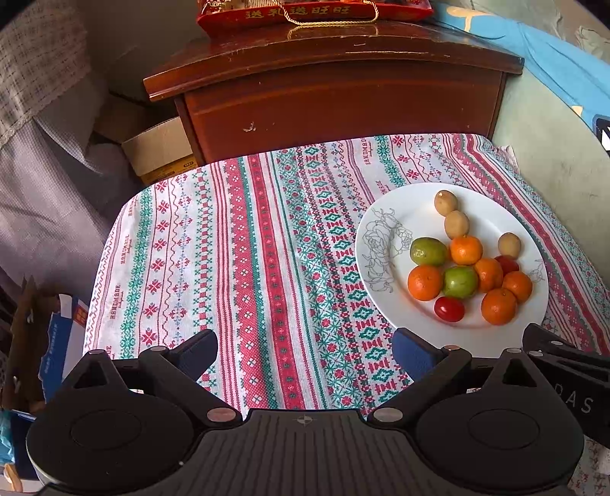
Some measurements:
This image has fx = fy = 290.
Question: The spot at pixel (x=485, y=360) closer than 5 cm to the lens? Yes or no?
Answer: No

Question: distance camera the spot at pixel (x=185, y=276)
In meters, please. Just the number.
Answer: 0.268

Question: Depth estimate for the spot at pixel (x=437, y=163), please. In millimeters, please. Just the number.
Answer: 331

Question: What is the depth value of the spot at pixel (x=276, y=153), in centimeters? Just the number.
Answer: 32.1

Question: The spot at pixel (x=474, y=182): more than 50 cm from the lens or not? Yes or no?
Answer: No

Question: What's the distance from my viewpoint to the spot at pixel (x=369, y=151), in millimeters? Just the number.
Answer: 338

